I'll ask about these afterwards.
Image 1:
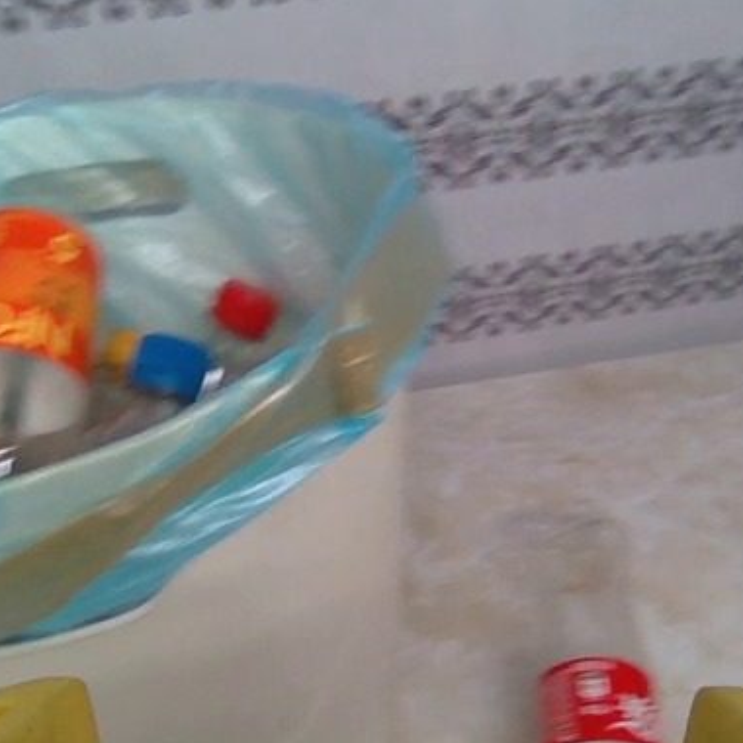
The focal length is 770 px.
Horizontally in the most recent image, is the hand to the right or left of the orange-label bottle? right
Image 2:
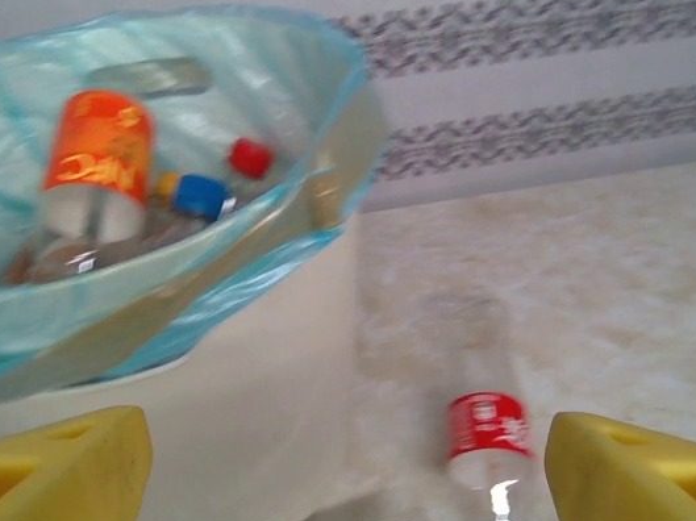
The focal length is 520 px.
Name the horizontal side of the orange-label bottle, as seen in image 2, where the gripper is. right
